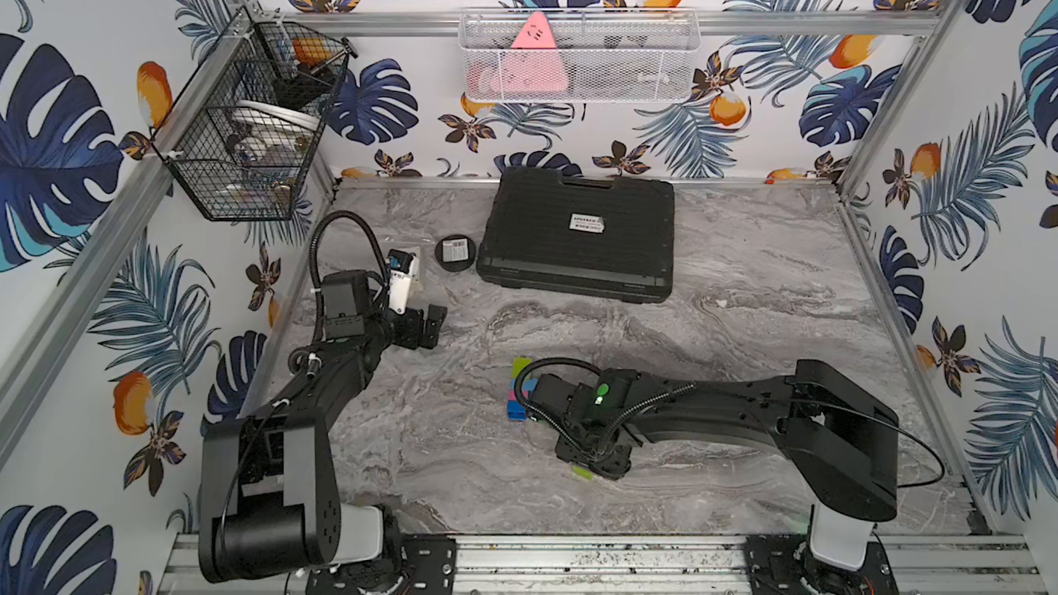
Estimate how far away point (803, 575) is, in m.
0.739
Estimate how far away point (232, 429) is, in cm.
45.5
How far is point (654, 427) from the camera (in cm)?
56.4
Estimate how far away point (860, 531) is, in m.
0.558
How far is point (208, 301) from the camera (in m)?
0.862
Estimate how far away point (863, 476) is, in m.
0.459
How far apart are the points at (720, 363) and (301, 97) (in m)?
0.866
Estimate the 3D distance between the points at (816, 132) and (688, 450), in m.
0.739
